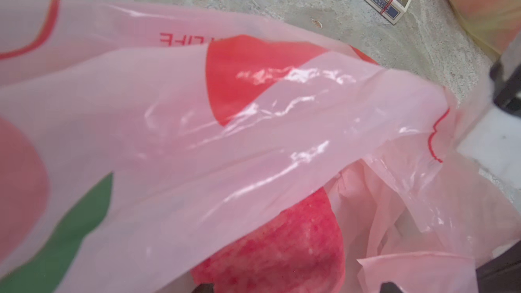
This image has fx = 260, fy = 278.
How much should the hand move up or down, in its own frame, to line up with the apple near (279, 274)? down: 2.3 cm
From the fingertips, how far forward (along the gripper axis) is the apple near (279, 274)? ~2.4 cm
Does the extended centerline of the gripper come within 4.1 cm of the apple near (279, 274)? yes
